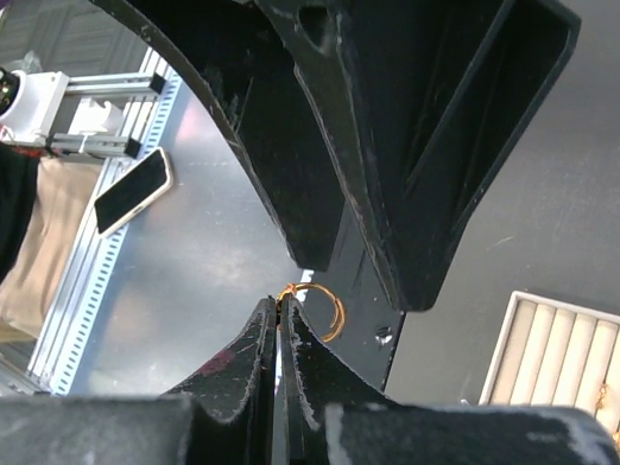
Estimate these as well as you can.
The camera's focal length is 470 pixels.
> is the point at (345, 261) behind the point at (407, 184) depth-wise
Yes
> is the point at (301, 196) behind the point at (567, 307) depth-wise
No
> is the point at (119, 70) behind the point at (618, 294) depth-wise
Yes
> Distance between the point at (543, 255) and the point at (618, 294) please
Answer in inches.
2.6
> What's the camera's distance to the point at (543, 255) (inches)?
16.9
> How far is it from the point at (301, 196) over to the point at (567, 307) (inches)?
12.6
